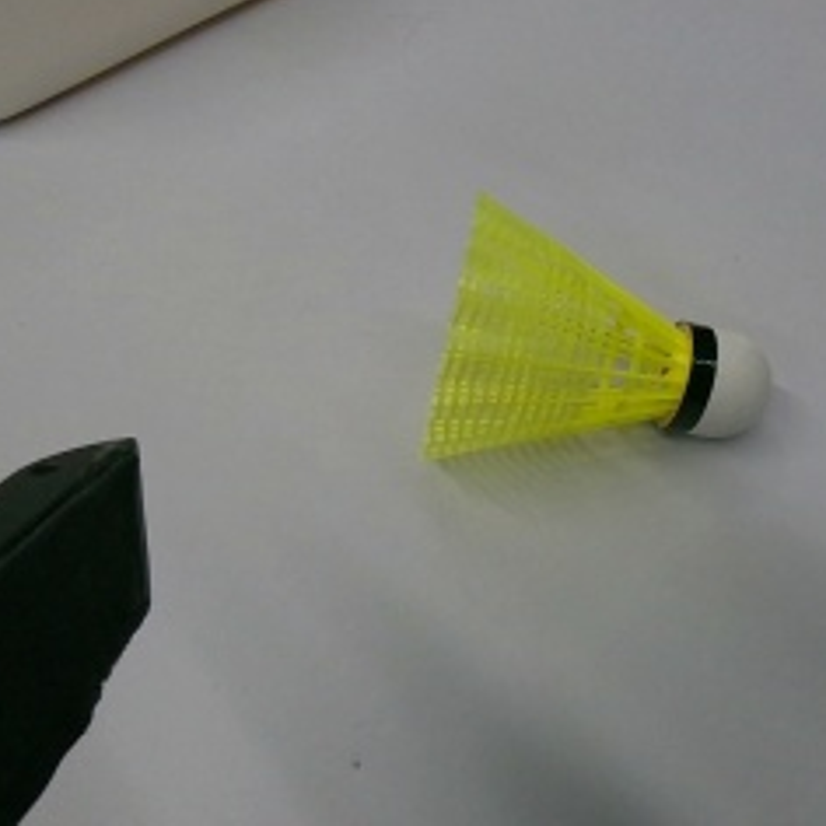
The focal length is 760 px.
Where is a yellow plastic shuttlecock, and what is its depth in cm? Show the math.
Location: (568, 362)
Opposite edges: (453, 326), (767, 397)
Apparent size = sqrt((767 - 453)^2 + (397 - 326)^2) = 322 px
Actual size ≈ 7.7 cm
Depth = focal length * actual size / apparent size = 760 * 7.7 / 322 = 18.2 cm
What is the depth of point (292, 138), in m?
0.302
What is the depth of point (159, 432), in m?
0.216
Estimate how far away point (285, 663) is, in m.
0.168
